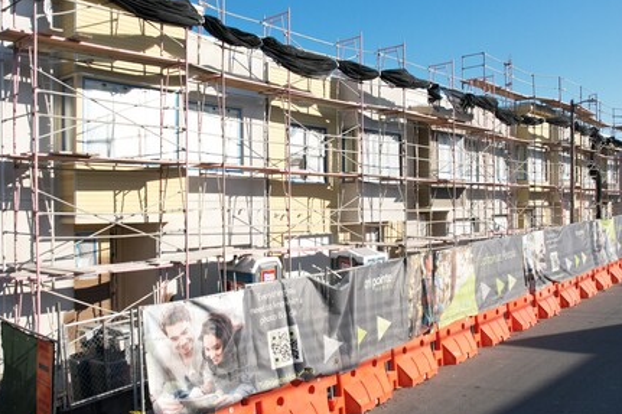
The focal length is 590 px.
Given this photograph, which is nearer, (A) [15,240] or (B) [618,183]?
(A) [15,240]

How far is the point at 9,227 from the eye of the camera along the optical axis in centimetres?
1001

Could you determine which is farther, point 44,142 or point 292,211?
point 292,211

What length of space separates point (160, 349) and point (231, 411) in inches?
50.7

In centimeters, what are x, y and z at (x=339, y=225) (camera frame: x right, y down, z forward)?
(80, 53, 1657)

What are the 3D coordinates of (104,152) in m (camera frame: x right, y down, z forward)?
(-3.95, -1.05, 11.23)

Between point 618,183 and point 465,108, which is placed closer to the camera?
point 465,108

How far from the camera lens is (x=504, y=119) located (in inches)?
914

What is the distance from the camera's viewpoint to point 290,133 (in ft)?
51.9

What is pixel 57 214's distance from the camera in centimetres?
1000

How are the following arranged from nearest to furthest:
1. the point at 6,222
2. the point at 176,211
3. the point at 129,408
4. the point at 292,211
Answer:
the point at 129,408
the point at 6,222
the point at 176,211
the point at 292,211

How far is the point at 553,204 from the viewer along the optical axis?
103 feet

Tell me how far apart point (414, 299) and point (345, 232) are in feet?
21.5

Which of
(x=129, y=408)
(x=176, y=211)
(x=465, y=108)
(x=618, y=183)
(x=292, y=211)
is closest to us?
(x=129, y=408)

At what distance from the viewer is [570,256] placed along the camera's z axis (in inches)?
749

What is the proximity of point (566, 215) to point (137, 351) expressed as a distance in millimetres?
30477

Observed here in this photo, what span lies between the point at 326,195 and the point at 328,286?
26.0 ft

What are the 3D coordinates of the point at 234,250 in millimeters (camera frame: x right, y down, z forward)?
(-1694, 958, 13034)

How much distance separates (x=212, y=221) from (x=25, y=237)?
4.21 m

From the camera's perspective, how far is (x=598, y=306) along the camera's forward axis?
58.2 ft

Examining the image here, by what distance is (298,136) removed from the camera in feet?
53.3

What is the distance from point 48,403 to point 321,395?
145 inches

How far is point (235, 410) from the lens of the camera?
744 centimetres
